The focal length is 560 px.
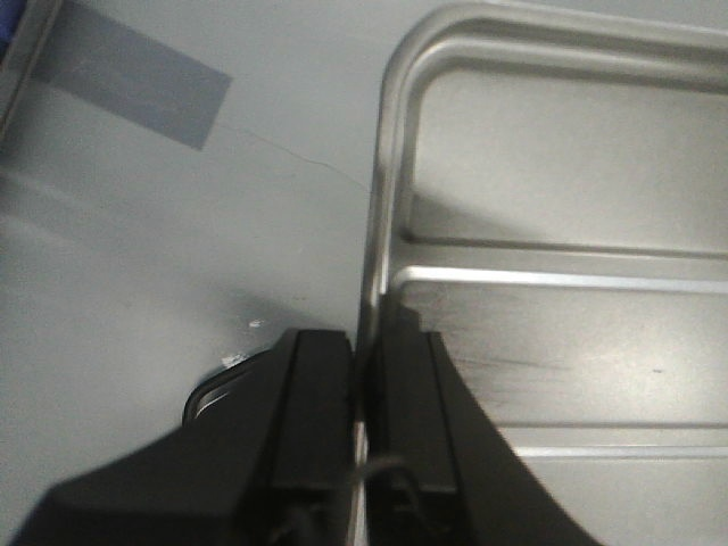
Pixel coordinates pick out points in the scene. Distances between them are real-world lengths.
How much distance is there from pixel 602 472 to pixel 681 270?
61 mm

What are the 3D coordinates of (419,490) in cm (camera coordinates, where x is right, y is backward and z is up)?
(0.8, -6.8, -2.9)

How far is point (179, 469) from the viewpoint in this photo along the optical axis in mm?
65

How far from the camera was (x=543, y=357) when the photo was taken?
15.3 centimetres

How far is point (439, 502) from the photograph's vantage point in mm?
68

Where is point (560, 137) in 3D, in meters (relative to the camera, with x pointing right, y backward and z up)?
(0.054, -0.144, 0.029)

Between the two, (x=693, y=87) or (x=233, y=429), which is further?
(x=693, y=87)

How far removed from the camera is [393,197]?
0.130 meters

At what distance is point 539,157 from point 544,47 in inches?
1.07

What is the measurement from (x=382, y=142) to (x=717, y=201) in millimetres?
94

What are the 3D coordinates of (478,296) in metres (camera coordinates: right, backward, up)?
(0.033, -0.147, -0.012)

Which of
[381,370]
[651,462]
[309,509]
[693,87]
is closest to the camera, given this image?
[309,509]

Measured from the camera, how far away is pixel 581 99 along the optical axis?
0.139 meters

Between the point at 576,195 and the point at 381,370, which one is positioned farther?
the point at 576,195

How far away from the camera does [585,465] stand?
159mm

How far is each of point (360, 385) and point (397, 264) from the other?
1.49 inches

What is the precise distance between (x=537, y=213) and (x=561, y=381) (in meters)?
0.047

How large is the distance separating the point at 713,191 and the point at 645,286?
31 millimetres

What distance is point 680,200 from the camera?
0.150m

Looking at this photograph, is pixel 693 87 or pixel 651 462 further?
pixel 651 462

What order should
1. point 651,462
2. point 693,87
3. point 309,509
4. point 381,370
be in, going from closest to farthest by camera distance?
point 309,509
point 381,370
point 693,87
point 651,462

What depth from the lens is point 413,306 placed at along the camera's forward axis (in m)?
0.142

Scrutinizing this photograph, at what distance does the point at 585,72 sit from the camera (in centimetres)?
13.5
